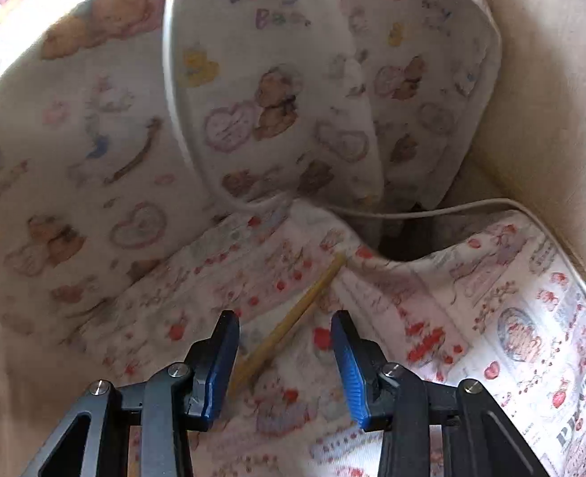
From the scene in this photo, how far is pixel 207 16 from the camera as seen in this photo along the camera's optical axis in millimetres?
72

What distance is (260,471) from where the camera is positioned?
101 millimetres

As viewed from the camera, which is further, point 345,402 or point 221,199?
point 221,199

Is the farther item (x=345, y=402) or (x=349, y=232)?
(x=349, y=232)

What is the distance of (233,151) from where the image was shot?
0.428 feet

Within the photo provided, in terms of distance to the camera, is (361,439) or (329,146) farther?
(329,146)

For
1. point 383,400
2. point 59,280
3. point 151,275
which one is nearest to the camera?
point 383,400

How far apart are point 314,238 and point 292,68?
85 mm

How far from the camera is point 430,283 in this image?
12.8cm

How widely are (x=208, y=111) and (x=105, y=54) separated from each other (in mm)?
52

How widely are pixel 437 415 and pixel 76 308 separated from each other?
0.209m

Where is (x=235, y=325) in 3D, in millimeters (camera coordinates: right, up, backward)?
(-24, -37, -111)

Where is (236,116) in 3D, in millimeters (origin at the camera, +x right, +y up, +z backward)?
(-25, 56, -116)

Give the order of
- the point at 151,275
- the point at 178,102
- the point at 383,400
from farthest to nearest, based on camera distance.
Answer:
the point at 151,275
the point at 178,102
the point at 383,400

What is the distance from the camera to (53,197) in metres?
0.085

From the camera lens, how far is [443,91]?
161 millimetres

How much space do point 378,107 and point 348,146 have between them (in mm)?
42

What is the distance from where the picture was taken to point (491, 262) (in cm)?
12.9

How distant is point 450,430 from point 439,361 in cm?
6.8

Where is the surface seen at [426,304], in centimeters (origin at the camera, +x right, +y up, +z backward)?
(7.1, -3.4, -13.1)

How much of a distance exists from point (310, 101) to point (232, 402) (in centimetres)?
15.9

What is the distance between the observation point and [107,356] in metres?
0.145

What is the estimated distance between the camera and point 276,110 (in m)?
0.127
